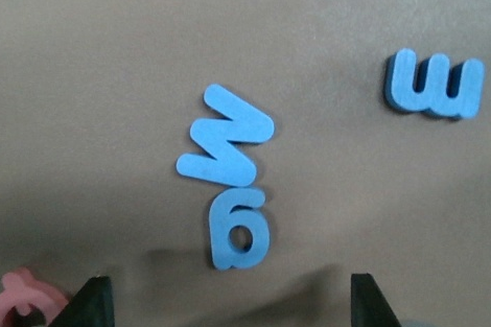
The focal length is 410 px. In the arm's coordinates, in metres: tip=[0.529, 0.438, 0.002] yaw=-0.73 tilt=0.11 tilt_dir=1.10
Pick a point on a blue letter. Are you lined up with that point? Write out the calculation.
Blue letter: at (228, 215)
Where the gripper would land: (234, 274)
Error right in the image ≈ -0.001 m
Error up in the image ≈ 0.026 m
Image right, in the arm's axes = (cos(yaw), sin(yaw)) = (cos(-0.73), sin(-0.73)) = (0.745, -0.667)
Image up, in the arm's axes = (-sin(yaw), cos(yaw)) = (0.667, 0.745)
Move = error right · image right + error up · image up = -0.001 · (0.745, -0.667) + 0.026 · (0.667, 0.745) = (0.017, 0.020) m
Goal = tip + move = (0.529, 0.438) + (0.017, 0.020) = (0.546, 0.458) m
Distance to move = √(0.017² + 0.020²) = 0.026 m
Lined up (within 0.02 m)? 0.026 ≥ 0.02, so no
